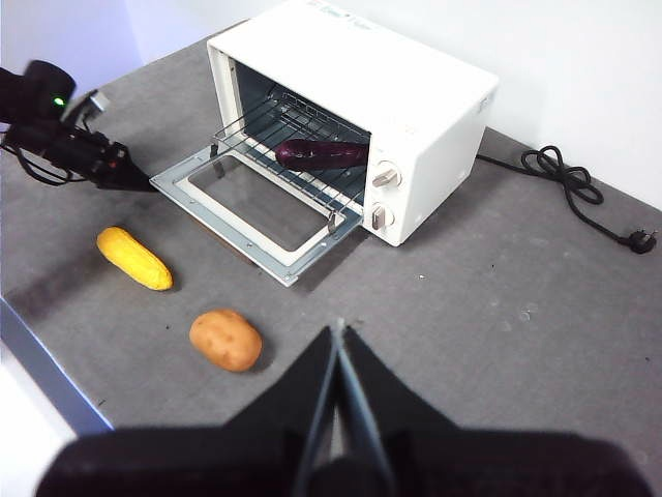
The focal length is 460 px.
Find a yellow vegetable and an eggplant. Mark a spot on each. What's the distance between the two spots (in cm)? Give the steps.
Yellow vegetable: pixel (116, 243), depth ≈ 64.6 cm
Eggplant: pixel (297, 154), depth ≈ 64.4 cm
Offset in the image plane ≈ 27.8 cm
Depth offset = 64.6 - 64.4 = 0.2 cm
Straight-line distance = sqrt(offset in the image plane^2 + depth offset^2) = sqrt(27.8^2 + 0.2^2) = 27.8 cm
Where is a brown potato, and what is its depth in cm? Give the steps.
Pixel: (221, 333)
Edge pixels: (201, 315), (253, 363)
Size in pixels = sqrt((253 - 201)^2 + (363 - 315)^2) = 71 px
True size ≈ 8.8 cm
Distance = focal length * true size / size in pixels = 460 * 8.8 / 71 = 57.0 cm
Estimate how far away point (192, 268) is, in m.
0.670
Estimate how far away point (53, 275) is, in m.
0.649
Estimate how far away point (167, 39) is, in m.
1.430
